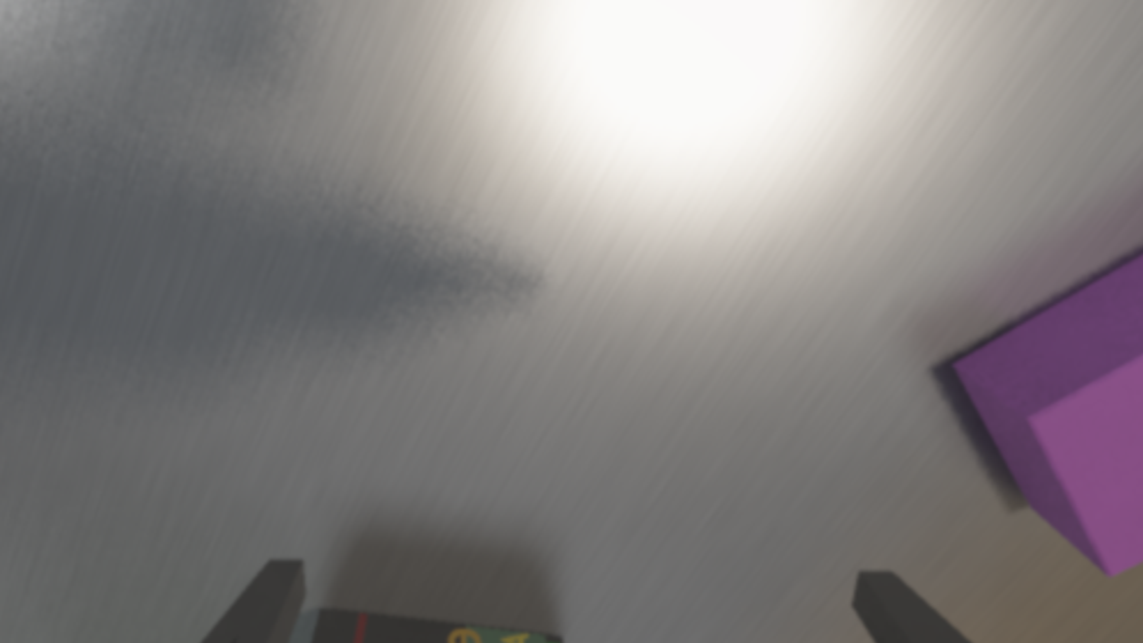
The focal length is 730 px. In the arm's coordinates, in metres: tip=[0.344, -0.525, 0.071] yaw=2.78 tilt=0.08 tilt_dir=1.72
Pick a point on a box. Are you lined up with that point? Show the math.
Box: at (1121, 403)
Spot straight below the gripper: (523, 273)
Gap right in the picture: about 0.150 m
Gap up in the picture: about -0.023 m
Picture right, in the arm's axes = (cos(yaw), sin(yaw)) = (cos(2.78), sin(2.78)) = (-0.935, 0.354)
Picture up, in the arm's axes = (-sin(yaw), cos(yaw)) = (-0.354, -0.935)
Move = gap right * picture right + gap up * picture up = 0.150 * (-0.935, 0.354) + (-0.023) * (-0.354, -0.935) = (-0.132, 0.075) m
Target = tip + move = (0.344, -0.525) + (-0.132, 0.075) = (0.212, -0.450) m
Length of the move = sqrt((-0.132)^2 + 0.075^2) = 0.152 m
Lined up (within 0.02 m)? 0.152 >= 0.02, so no
